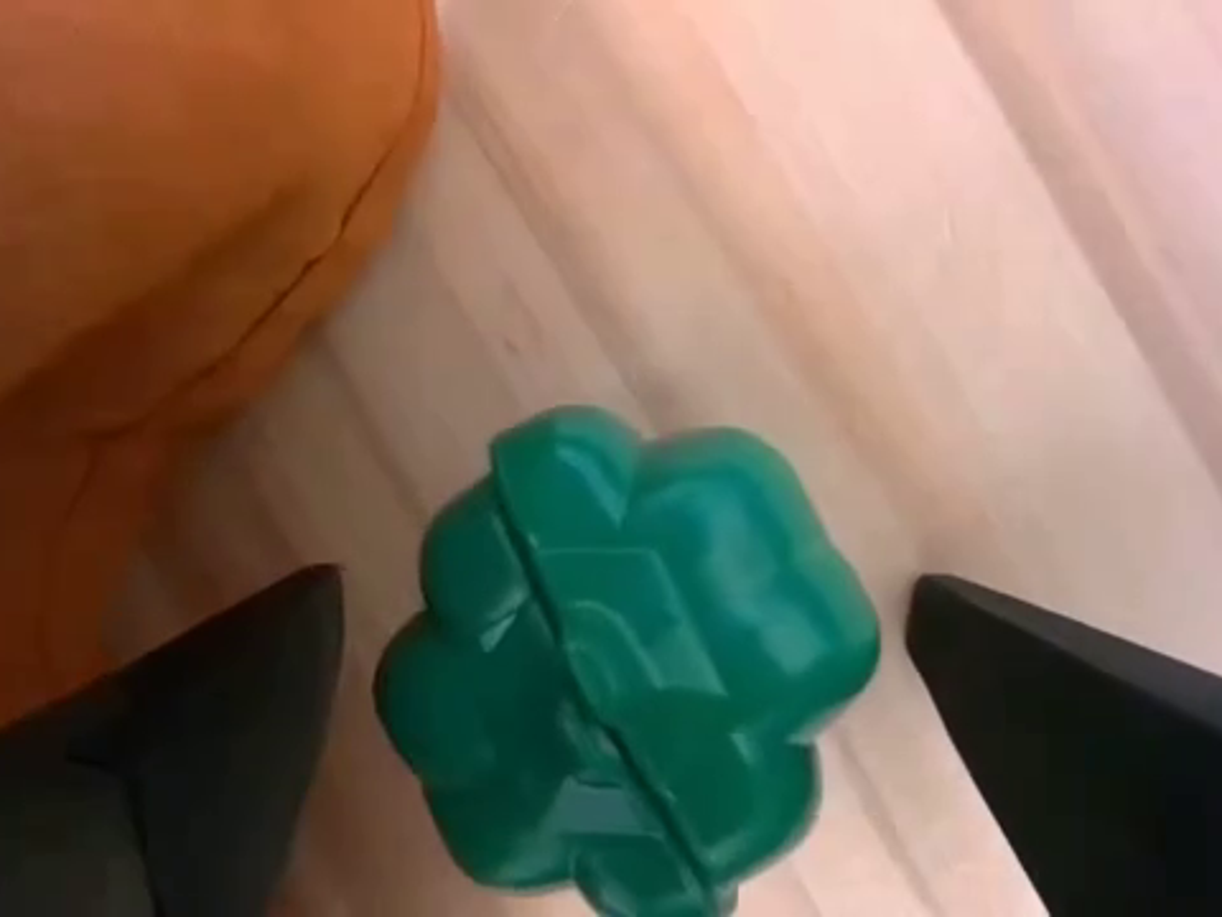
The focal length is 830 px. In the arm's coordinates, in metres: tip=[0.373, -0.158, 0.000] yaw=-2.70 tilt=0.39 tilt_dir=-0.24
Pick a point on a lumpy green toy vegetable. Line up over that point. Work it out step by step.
Lumpy green toy vegetable: pixel (617, 666)
Going straight down, the gripper lands at: (635, 608)
Gap right in the image ≈ 0.007 m, ignoring height (the point only appears left of the landing spot because of the viewpoint)
Gap up in the image ≈ 0.006 m, ignoring height (the point only appears below the landing spot because of the viewpoint)
Image right, in the arm's axes = (cos(yaw), sin(yaw)) = (cos(-2.70), sin(-2.70)) = (-0.904, -0.427)
Image up, in the arm's axes = (-sin(yaw), cos(yaw)) = (0.427, -0.904)
Move = gap right × image right + gap up × image up = 0.007 × (-0.904, -0.427) + 0.006 × (0.427, -0.904) = (-0.004, -0.008) m
Target = tip + move = (0.373, -0.158) + (-0.004, -0.008) = (0.369, -0.166) m
Distance to move = √((-0.004)² + (-0.008)²) = 0.009 m
Lined up before the move (within 0.02 m)? 0.009 < 0.02, so yes
